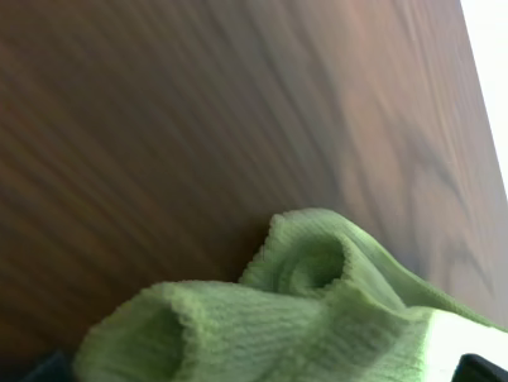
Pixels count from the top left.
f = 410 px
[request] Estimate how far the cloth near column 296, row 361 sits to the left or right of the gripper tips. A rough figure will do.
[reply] 1 cm right
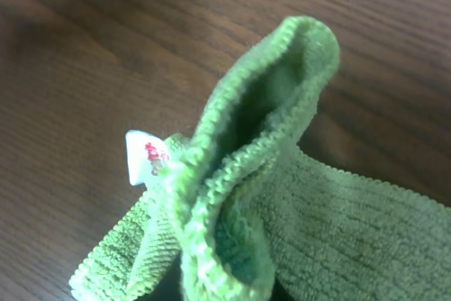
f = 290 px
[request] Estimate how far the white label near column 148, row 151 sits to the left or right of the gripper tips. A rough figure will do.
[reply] 3 cm left
